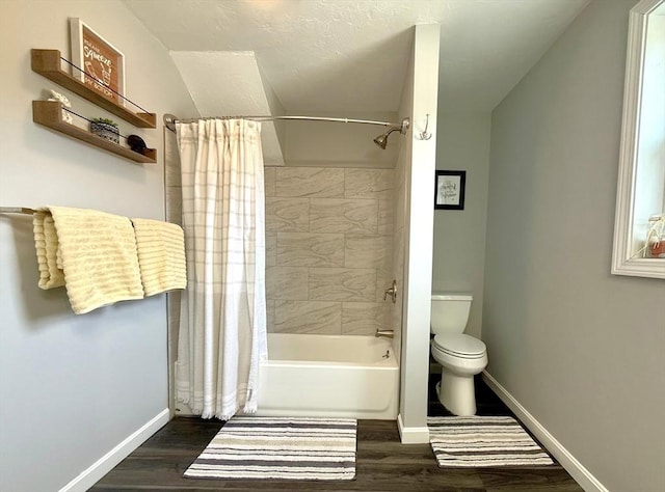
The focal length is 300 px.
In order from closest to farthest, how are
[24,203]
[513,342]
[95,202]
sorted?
[24,203], [95,202], [513,342]

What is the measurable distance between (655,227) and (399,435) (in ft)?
5.22

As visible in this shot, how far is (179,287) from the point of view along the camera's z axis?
5.45ft

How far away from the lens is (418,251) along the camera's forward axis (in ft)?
5.30

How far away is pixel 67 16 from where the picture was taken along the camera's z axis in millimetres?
1200

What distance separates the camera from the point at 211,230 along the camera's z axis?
68.8 inches

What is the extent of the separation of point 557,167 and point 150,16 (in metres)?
2.34

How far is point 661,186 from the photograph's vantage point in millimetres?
1209

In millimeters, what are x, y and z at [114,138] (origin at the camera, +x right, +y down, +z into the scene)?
(-1028, -508, 1395)

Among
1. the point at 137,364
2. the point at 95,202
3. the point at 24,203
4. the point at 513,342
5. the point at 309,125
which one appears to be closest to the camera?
the point at 24,203

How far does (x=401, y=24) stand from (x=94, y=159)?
1.66 m

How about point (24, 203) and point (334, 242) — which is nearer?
point (24, 203)

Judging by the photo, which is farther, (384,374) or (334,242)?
(334,242)

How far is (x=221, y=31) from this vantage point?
165 cm

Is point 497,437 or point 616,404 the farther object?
point 497,437

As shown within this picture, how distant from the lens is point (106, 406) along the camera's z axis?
1.43 m

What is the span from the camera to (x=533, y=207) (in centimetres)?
186

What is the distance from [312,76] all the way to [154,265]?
160 centimetres

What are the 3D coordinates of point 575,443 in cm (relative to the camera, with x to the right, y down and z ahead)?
(119, 97, 145)

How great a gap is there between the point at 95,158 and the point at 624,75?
2.34m

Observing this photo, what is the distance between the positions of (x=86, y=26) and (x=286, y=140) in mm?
1480

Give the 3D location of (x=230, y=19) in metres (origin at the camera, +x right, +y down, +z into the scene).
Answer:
(-0.54, -1.20, 1.55)

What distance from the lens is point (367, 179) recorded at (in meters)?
2.57
